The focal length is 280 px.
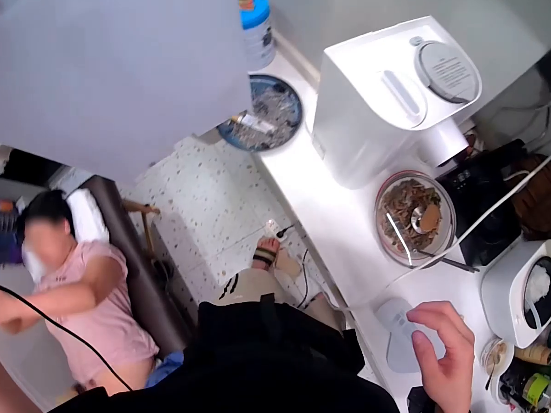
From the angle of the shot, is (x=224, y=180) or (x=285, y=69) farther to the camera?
(x=224, y=180)

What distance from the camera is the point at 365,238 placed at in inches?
24.17

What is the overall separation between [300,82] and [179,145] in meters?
1.128

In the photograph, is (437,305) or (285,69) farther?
(285,69)

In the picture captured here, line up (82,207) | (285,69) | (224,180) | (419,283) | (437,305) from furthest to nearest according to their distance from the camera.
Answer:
(224,180), (82,207), (285,69), (419,283), (437,305)

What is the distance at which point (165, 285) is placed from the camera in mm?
916

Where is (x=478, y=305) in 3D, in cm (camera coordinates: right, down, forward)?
(55.1, 24.6, 57.6)

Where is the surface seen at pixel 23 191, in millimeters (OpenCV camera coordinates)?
(-1809, -162, 1437)

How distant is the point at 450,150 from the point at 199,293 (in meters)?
1.390

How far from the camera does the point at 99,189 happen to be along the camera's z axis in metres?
0.915

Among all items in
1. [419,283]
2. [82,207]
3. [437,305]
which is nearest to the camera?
[437,305]

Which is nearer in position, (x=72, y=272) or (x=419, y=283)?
(x=419, y=283)

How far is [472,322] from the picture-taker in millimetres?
573

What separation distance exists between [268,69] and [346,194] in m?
0.370

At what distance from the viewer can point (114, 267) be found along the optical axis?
769 mm

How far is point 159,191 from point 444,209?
143.5 centimetres

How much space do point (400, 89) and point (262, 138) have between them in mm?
394

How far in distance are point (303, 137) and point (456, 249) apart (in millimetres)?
469

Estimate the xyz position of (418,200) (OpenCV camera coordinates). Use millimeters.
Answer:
(329, -18, 586)

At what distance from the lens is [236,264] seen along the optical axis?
1423 millimetres

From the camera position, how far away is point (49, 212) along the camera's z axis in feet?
2.572

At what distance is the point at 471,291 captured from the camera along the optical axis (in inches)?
22.97

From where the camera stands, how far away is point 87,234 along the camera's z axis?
82.4 centimetres
